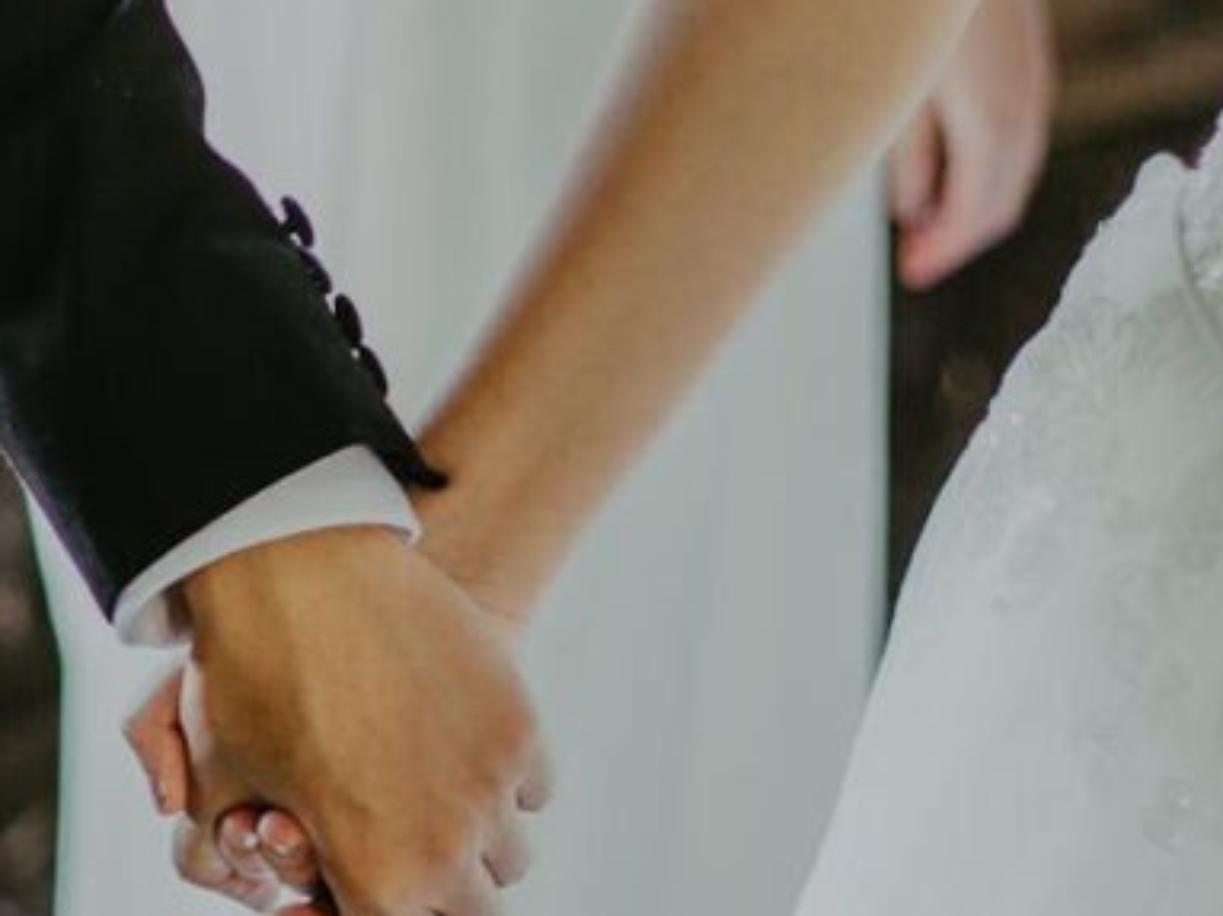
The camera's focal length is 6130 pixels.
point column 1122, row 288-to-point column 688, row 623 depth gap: 2.1 feet.
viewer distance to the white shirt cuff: 6.1 feet.
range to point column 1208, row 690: 6.1 feet.
